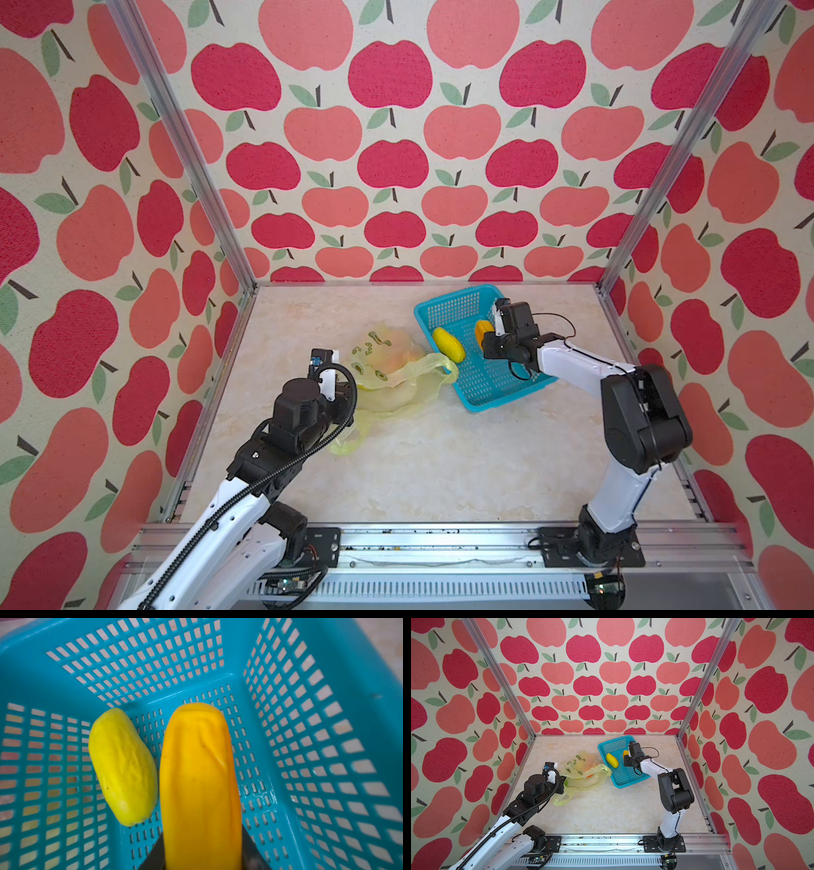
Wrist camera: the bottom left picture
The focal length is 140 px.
Figure out the length of the yellow fruit located at (122, 766). Give it in centimetres.
About 11.5 cm.
